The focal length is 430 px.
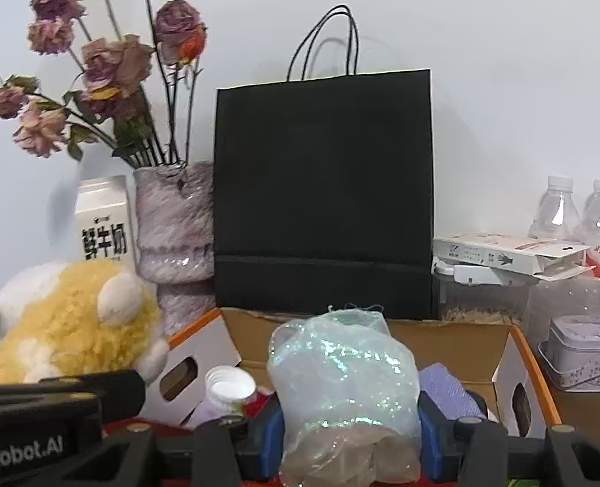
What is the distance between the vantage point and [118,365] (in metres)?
0.148

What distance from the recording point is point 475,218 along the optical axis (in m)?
0.500

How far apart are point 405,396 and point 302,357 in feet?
0.109

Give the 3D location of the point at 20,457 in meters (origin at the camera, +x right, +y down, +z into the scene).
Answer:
(-0.060, 0.041, 0.066)

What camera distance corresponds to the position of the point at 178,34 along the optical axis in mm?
390

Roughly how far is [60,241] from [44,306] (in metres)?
0.701

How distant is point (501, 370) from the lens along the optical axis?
1.227ft

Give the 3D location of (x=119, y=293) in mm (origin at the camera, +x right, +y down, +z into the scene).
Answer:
(-70, 17, 153)

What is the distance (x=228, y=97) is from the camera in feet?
1.548

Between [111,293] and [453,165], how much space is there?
449 mm

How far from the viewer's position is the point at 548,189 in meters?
0.441

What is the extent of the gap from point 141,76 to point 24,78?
243 millimetres

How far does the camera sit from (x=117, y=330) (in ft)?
0.495

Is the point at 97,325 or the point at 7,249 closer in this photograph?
the point at 97,325

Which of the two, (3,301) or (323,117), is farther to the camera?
(323,117)

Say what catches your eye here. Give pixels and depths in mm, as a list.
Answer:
- open cardboard box (464, 334): 394 mm
- iridescent plastic bag (344, 380): 118 mm

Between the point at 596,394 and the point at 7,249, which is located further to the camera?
the point at 7,249

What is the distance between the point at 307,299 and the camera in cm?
46.6
